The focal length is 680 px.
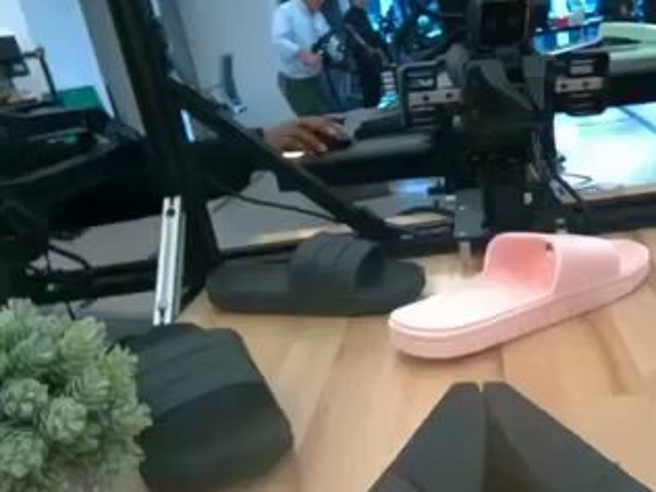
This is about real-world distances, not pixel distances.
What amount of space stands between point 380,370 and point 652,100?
69.0 centimetres

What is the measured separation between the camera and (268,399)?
441 millimetres

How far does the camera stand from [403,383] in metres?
0.496

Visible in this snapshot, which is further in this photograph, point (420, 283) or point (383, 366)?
point (420, 283)

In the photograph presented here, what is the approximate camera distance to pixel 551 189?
28.66 inches

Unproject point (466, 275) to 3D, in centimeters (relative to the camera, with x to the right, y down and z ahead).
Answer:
(14.3, 3.0, 68.2)

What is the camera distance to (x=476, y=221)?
0.751 meters

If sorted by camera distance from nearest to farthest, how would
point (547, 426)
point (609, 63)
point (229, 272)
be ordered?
point (547, 426) < point (609, 63) < point (229, 272)

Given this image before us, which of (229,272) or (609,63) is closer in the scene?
(609,63)

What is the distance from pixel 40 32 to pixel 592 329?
5.196 meters

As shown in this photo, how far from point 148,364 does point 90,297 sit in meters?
0.420

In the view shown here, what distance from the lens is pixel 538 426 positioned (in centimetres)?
8.3

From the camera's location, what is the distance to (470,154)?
28.27 inches

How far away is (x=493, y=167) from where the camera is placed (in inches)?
28.45

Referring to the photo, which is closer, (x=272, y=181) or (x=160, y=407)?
(x=160, y=407)

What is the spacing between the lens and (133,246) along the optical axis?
92.4cm

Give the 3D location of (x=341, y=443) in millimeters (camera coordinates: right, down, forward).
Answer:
(10, 130, 440)

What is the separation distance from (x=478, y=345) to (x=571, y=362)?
0.072 m

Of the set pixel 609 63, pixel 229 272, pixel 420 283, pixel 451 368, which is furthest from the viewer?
pixel 229 272

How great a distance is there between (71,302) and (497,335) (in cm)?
56.9

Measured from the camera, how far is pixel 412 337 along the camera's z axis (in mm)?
517

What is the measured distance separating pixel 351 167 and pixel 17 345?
0.821 meters

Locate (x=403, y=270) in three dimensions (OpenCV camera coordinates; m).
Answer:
(0.080, 0.026, 0.692)
